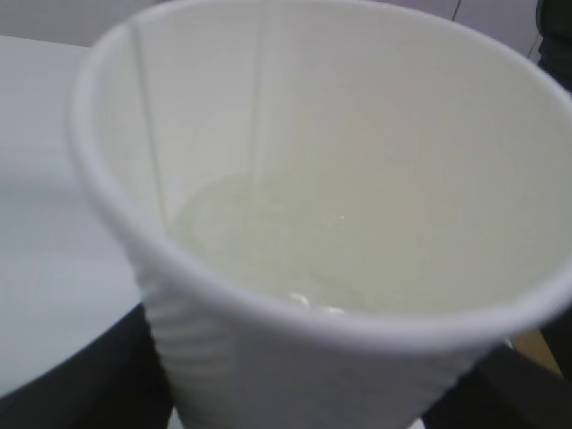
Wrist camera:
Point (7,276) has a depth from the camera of 9.2 inches.
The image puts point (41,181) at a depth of 11.9 inches.
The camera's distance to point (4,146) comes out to 12.9 inches.
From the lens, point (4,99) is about 15.1 inches away.
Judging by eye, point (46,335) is 8.3 inches from the camera.
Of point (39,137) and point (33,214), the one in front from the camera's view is point (33,214).
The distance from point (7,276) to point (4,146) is 5.5 inches.
